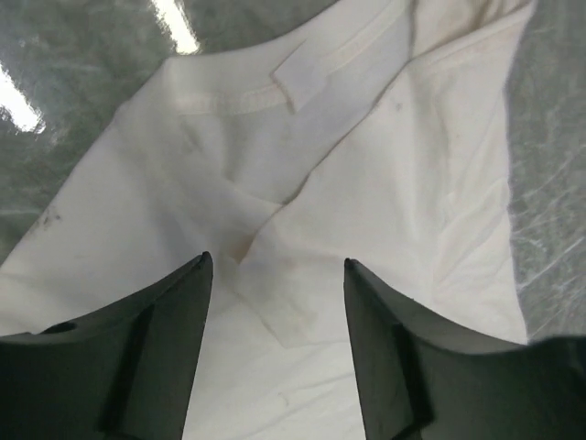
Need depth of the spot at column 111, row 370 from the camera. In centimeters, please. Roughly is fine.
7 cm
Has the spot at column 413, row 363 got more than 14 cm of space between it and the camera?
no
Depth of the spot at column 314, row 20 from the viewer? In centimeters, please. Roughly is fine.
18 cm
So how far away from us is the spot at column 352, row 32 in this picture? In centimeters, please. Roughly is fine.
20 cm
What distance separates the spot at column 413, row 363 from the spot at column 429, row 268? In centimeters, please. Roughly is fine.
26 cm
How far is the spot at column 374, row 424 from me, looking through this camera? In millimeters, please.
94 mm
